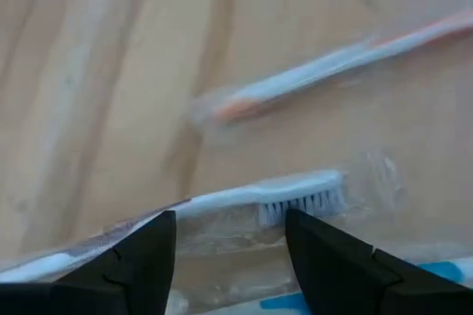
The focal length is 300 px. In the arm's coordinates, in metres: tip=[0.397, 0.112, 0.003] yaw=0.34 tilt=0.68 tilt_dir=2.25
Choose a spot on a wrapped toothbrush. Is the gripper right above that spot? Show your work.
Wrapped toothbrush: pixel (276, 202)
Going straight down, the gripper lands at: (231, 221)
Error right in the picture: about 0.016 m
Error up in the picture: about 0.005 m
Picture right, in the arm's axes = (cos(yaw), sin(yaw)) = (cos(0.34), sin(0.34)) = (0.943, 0.333)
Picture up, in the arm's axes = (-sin(yaw), cos(yaw)) = (-0.333, 0.943)
Move = error right * picture right + error up * picture up = 0.016 * (0.943, 0.333) + 0.005 * (-0.333, 0.943) = (0.013, 0.010) m
Goal = tip + move = (0.397, 0.112) + (0.013, 0.010) = (0.410, 0.122) m
Distance to move = sqrt(0.013^2 + 0.010^2) = 0.016 m
Lined up (within 0.02 m)? 0.016 < 0.02, so yes
